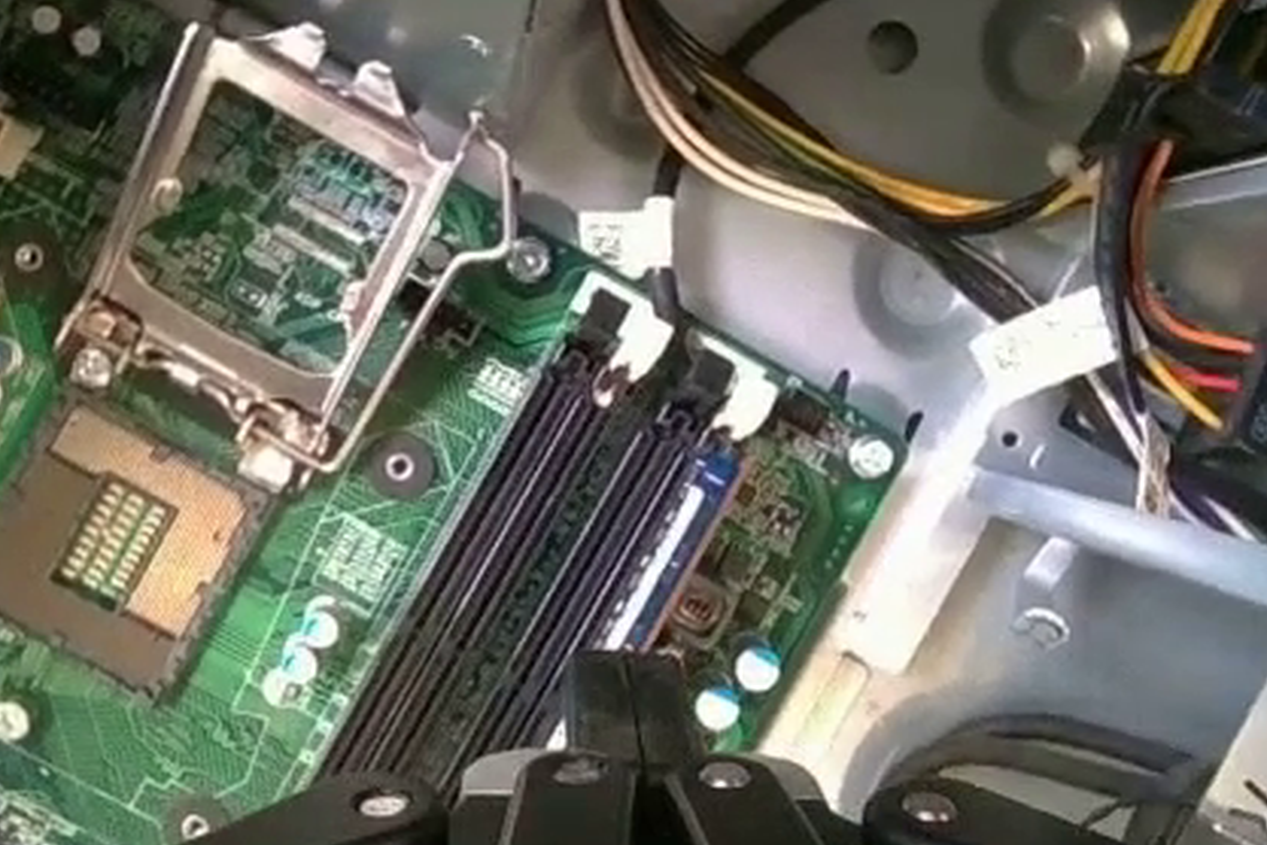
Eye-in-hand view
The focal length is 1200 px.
Prompt: A person stands in front of the camera, facing it. Which of their hands, right or left, is nearer to the empty processor socket at x=126, y=530?
Response: right

Prompt: After a vertical flip (top swapped with bottom), which half of the image would the empty processor socket at x=126, y=530 be in, left or right?
Response: left

